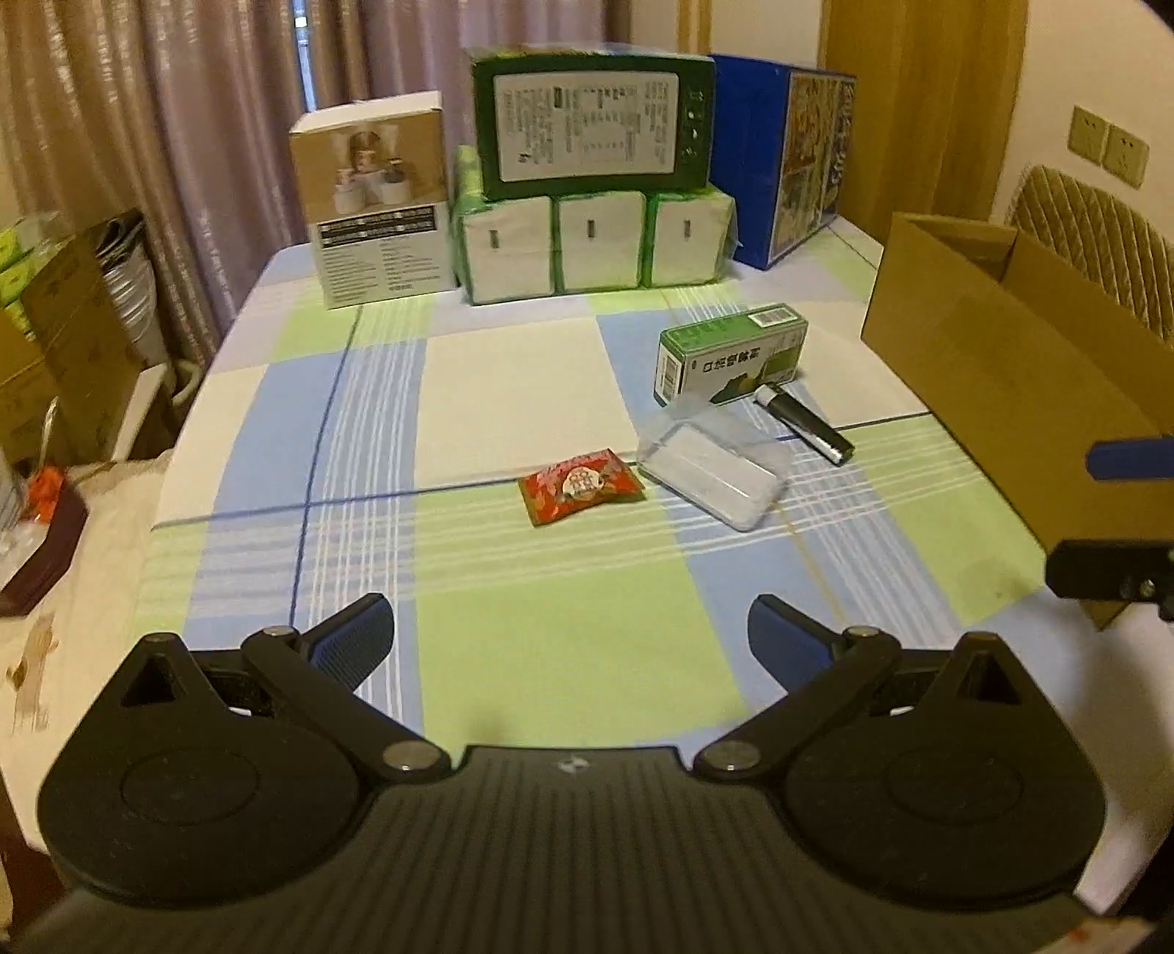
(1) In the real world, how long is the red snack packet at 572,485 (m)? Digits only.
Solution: 0.067
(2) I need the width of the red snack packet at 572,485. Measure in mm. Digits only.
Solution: 32
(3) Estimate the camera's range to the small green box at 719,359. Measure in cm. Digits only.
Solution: 35.4
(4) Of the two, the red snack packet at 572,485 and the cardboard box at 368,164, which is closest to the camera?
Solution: red snack packet
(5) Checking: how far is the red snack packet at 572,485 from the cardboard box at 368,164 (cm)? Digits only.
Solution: 33.3
